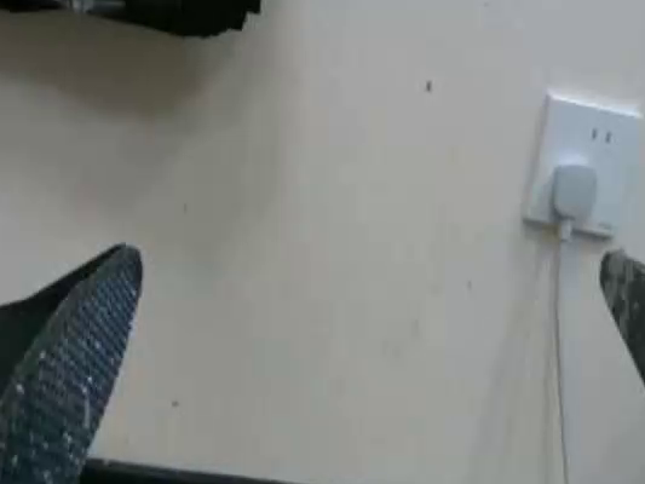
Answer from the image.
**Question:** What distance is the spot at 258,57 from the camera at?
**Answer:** 0.494 m or so.

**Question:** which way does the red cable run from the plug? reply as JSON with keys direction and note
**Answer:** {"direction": "down", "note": "the cable is white, not red"}

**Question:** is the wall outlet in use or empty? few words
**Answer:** In use, one plug inserted

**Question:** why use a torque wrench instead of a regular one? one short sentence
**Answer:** It lets you tighten a fastener to a set torque so you don't over- or under-tighten it.

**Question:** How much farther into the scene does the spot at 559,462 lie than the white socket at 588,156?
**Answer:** Around 0.110 m deeper.

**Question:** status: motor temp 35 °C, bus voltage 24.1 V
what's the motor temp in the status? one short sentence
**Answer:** The motor temp is 35 °C.

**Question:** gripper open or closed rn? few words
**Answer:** Open

